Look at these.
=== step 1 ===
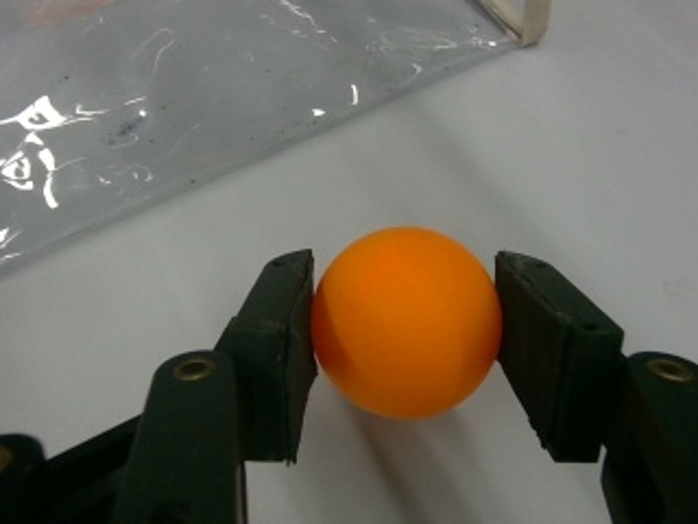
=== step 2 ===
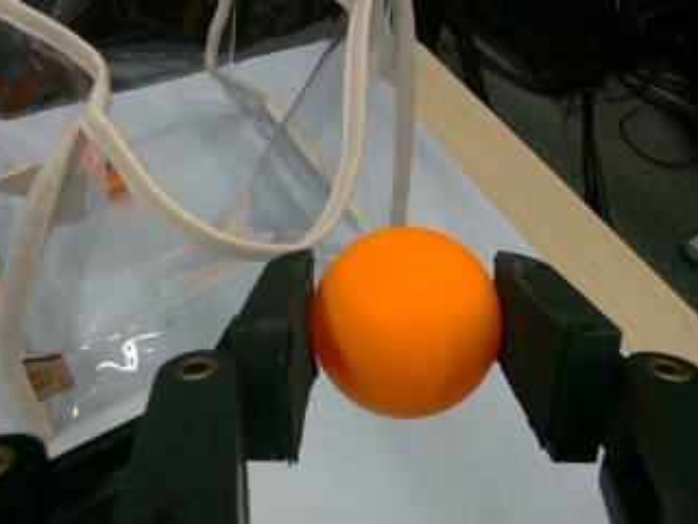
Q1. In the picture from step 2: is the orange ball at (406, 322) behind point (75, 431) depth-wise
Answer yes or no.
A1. No

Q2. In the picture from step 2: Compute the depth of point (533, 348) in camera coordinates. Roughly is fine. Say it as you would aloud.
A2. Eight centimetres

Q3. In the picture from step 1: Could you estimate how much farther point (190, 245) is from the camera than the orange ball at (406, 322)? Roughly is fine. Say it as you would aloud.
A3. Seven centimetres

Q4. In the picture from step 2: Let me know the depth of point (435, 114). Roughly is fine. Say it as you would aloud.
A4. Forty-eight centimetres

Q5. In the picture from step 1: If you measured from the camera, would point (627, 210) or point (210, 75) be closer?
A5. Point (627, 210)

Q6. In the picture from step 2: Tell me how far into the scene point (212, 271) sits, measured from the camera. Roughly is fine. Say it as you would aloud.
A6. Thirty-two centimetres

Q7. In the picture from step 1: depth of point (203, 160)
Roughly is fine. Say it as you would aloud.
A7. Sixteen centimetres

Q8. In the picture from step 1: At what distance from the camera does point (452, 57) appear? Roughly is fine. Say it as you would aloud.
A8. Nineteen centimetres

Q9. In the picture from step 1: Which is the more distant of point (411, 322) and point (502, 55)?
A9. Point (502, 55)

